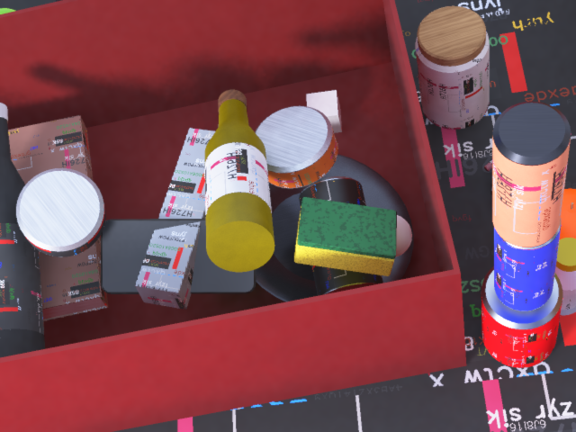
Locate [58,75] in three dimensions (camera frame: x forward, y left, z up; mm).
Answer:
(1146, 264, 163)

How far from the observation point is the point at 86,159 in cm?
110.9

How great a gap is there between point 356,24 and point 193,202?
296mm

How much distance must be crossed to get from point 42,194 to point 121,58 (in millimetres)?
231

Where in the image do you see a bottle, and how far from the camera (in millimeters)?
[237, 191], 881 millimeters

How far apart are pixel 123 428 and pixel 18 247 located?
0.221 m

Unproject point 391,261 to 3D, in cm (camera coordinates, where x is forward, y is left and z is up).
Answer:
(89.3, -9.4, -4.1)

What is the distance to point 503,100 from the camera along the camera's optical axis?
45.39 inches

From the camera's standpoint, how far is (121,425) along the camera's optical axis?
3.376 ft

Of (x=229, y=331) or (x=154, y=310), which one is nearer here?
(x=229, y=331)

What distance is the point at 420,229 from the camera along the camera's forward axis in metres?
1.089

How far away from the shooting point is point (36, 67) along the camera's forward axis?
112.9 centimetres

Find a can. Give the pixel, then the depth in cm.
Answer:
(298, 146), 98.6 cm

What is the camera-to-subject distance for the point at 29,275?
0.983 m

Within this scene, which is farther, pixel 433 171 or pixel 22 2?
pixel 22 2

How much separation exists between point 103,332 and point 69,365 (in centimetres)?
21.7

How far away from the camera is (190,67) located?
1.165m

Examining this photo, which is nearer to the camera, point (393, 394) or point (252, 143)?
point (252, 143)

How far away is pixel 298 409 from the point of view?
1.018 meters
